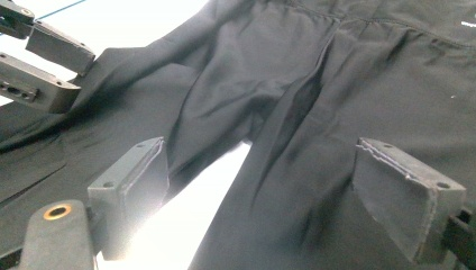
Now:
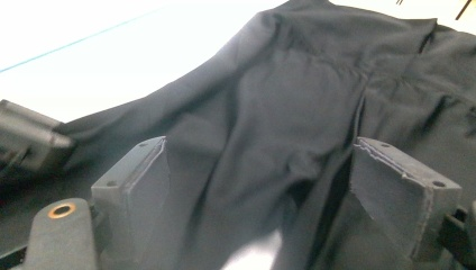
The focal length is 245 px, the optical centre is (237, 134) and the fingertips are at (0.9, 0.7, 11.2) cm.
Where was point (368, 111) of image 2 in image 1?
[337, 48]
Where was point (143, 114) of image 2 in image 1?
[133, 66]
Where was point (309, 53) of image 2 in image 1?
[286, 4]
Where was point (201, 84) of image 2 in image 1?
[183, 38]
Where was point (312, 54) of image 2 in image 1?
[289, 5]
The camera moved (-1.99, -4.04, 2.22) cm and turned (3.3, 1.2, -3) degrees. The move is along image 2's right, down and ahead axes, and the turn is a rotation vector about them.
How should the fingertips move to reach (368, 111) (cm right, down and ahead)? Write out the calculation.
Same point in image 1: (337, 48)
Lens distortion: small
Corrected for the turn = (337, 48) rotated by (-3.3, -1.2, 3) degrees = (333, 69)
Parallax in y = 69 - 111 = -42 px
Pixels from centre = 69 - 134 = -65 px
Depth = (focal length × move down - pixels from centre × move ahead) / parallax = (245 × (-4.04) - (-65) × 2.22) / (-42) = (-989.8 - (-144.3)) / (-42) = -845.5 / (-42) = 20.1 cm
Right of the camera ≈ 10.9 cm
Down from the camera ≈ -1.9 cm
From the fingertips = (right, down, depth) - fingertips = (10.9, -1.9, 20.1) - (0.9, 0.7, 11.2) = (10.0, -2.6, 8.9) cm
Between the fingers? no
